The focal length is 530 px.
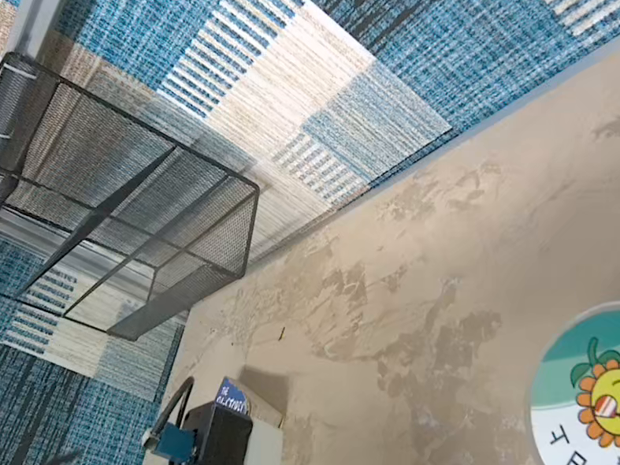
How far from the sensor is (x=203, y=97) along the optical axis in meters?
0.596

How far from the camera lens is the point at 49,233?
33.51 inches

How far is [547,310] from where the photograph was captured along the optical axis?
1.178 feet

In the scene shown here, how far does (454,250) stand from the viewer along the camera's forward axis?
457 millimetres

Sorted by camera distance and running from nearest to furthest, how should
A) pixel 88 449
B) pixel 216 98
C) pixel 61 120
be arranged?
pixel 216 98
pixel 61 120
pixel 88 449

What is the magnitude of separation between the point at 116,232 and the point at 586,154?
672 mm

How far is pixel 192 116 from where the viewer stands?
24.57 inches

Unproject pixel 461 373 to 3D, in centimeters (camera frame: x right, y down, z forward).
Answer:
(11.1, 9.5, 39.6)

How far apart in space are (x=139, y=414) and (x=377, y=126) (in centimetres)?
63.5

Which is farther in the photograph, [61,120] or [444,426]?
[61,120]

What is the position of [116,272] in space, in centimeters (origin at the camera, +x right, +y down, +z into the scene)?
(-32.8, 6.1, 91.6)

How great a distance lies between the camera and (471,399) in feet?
1.250

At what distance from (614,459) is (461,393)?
0.185m

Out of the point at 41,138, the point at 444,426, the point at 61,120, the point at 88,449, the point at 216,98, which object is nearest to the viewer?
the point at 444,426

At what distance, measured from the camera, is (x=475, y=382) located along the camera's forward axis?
383 millimetres

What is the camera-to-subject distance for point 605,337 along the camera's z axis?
8.98 inches

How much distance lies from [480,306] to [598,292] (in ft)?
0.299

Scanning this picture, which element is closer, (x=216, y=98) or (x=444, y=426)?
(x=444, y=426)

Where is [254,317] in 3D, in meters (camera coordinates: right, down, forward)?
(-0.075, 0.104, 0.725)

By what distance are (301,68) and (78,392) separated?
633 millimetres

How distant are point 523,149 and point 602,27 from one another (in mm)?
116

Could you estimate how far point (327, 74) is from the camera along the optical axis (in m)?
0.535

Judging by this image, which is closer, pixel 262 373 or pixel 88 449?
pixel 262 373
